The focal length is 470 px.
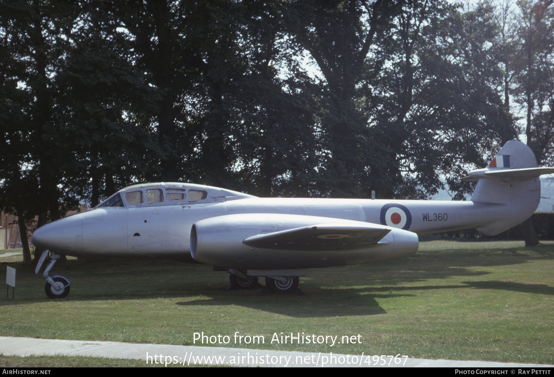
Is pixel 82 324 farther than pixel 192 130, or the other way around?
pixel 192 130

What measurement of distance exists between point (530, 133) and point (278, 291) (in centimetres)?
2323

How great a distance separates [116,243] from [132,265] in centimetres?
1097

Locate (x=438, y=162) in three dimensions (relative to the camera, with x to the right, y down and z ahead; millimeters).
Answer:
(9263, -1489, 26672)

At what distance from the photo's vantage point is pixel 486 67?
2833cm

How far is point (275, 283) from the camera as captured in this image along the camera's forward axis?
12.0m

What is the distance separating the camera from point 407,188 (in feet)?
91.1

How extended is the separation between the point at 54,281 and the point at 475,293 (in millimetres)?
10408

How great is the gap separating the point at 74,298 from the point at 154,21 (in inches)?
631

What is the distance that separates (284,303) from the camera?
34.7 ft

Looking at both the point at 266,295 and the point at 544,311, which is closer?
the point at 544,311

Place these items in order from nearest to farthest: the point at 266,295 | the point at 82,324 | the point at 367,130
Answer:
1. the point at 82,324
2. the point at 266,295
3. the point at 367,130

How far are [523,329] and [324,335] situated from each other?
10.2 feet

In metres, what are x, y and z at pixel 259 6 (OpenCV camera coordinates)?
(-0.88, -9.19, 23.50)

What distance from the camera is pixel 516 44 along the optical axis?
93.4 feet

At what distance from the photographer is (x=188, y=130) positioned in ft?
78.9

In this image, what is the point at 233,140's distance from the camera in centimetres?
2258

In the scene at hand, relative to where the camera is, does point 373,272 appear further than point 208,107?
No

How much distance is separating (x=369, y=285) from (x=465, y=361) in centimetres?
867

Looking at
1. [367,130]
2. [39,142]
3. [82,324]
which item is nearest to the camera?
[82,324]

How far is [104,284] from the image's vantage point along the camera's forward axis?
1484 cm

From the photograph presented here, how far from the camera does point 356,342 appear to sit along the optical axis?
20.7 feet

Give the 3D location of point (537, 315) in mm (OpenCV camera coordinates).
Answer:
(4736, 2306, 8477)
